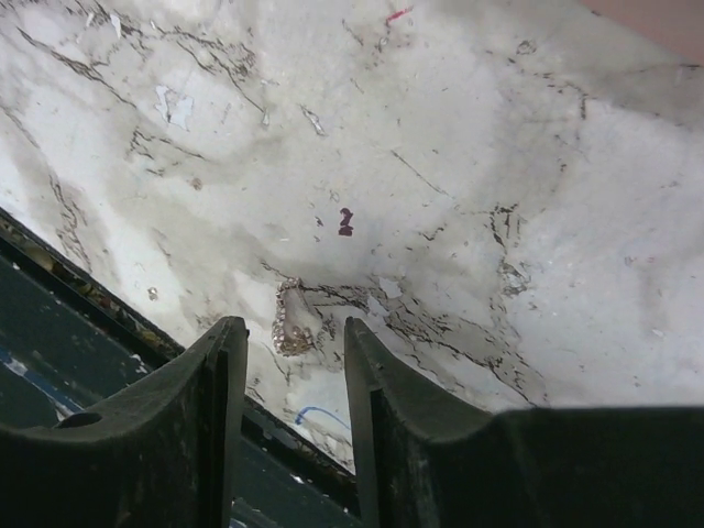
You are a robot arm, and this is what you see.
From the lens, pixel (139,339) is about 20.3 centimetres away.
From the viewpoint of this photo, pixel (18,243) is 19.8 centimetres away.
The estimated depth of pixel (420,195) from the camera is 14.3 centimetres.
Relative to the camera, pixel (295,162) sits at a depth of 14.8 centimetres.
